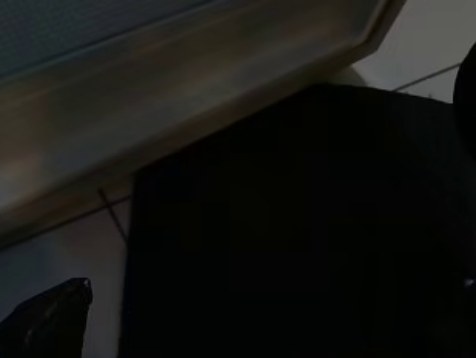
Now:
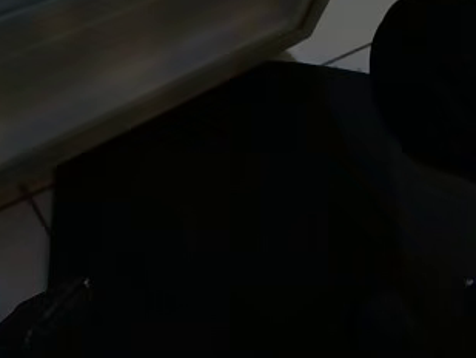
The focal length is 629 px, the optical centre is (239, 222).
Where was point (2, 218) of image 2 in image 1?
[83, 223]
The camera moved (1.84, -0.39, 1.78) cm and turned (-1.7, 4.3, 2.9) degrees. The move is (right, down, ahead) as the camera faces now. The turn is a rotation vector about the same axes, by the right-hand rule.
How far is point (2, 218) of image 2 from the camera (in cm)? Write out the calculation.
Same point in image 1: (83, 223)
Lens distortion: small
With the camera's turn undone = (83, 223) rotated by (1.7, -4.3, -2.9) degrees = (32, 213)
Disparity in x = 32 − 2 = 30 px
Pixels from centre = 32 − 239 = -207 px
Depth = (focal length × move right − pixels from centre × move ahead) / disparity = (629 × 1.84 − (-207) × 1.78) / 30 = (1157.36 − (-368.46)) / 30 = 1525.82 / 30 = 50.9 cm
